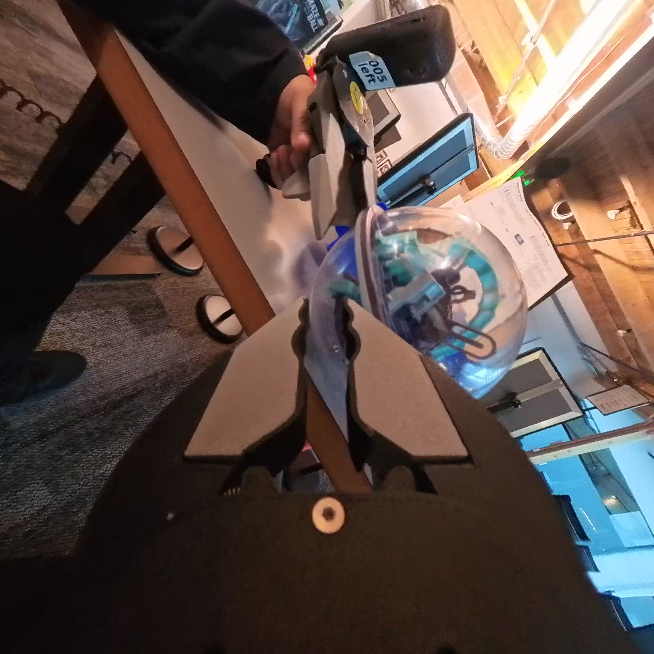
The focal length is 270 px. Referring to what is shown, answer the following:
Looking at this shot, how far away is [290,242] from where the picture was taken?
30.1 centimetres

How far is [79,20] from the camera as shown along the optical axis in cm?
20.3

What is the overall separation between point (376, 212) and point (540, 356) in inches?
39.36

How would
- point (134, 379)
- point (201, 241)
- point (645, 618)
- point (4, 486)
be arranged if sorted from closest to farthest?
point (201, 241) → point (4, 486) → point (134, 379) → point (645, 618)

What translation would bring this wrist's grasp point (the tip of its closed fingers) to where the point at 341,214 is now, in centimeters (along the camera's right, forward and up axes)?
(1.5, 13.9, 10.5)

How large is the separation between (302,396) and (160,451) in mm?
36

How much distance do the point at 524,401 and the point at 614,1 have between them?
2855 mm

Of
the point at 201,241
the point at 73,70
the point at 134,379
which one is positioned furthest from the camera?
the point at 73,70

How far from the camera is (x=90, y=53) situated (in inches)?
8.13

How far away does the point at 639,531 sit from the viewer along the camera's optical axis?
4.774m

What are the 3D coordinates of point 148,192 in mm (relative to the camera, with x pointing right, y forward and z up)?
(-433, 666, 326)

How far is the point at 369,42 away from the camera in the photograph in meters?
0.222

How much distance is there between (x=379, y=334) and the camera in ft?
0.346

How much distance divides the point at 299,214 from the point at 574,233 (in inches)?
260.26

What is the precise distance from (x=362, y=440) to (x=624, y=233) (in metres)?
5.934

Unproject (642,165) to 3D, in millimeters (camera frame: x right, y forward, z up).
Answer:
(3510, 3052, 1794)

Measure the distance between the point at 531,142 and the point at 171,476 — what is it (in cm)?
588.4

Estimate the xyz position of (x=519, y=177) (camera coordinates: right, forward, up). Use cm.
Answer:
(48.1, 68.6, 37.3)

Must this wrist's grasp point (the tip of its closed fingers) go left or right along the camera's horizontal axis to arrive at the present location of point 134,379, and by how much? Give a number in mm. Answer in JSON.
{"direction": "left", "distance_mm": 588}

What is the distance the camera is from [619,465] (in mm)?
4933

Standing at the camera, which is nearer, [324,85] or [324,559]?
[324,559]

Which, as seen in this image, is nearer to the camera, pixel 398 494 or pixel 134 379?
pixel 398 494

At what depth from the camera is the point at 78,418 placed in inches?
26.99

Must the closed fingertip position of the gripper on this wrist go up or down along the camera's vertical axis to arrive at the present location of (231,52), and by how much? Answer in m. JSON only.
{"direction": "up", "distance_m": 0.223}

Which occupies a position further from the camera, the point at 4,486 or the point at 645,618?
the point at 645,618

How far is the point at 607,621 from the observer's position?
4.2cm

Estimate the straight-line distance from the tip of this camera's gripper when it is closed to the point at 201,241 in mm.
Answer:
123
